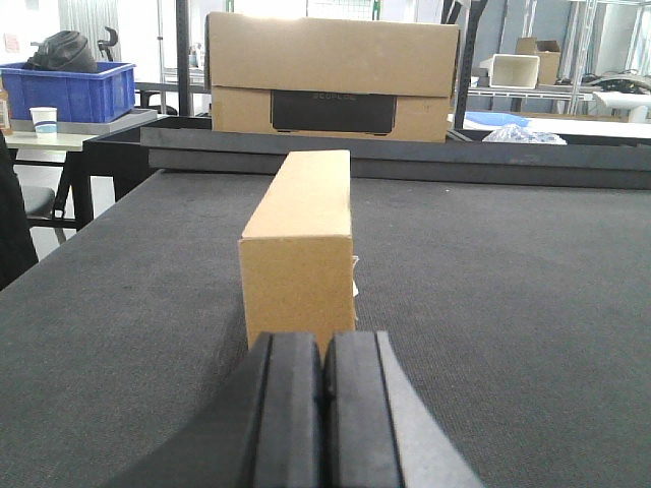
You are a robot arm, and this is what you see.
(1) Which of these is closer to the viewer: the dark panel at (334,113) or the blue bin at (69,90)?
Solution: the dark panel
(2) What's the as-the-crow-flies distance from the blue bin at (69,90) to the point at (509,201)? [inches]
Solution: approx. 53.3in
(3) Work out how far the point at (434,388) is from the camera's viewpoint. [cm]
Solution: approx. 37.5cm
